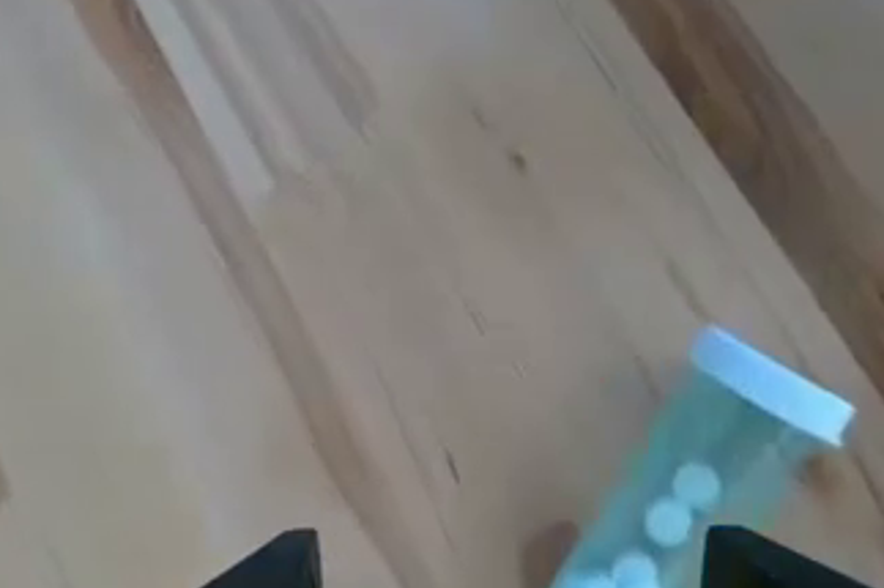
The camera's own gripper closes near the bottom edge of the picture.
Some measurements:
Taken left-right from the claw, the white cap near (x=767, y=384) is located 3.8 cm right.
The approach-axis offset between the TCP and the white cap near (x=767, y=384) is 2.8 cm.
